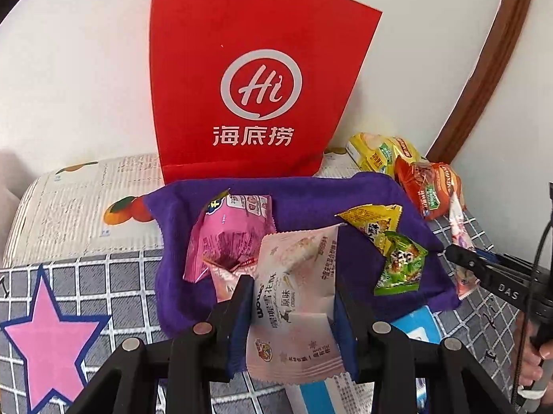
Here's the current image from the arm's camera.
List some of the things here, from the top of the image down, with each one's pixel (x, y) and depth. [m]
- yellow snack packet: [378, 153]; 0.401 m
- orange snack bag: [430, 187]; 0.373 m
- purple cloth: [299, 203]; 0.330 m
- yellow snack packet: [373, 220]; 0.301 m
- pink snack bag: [228, 233]; 0.217 m
- green snack packet: [402, 272]; 0.256 m

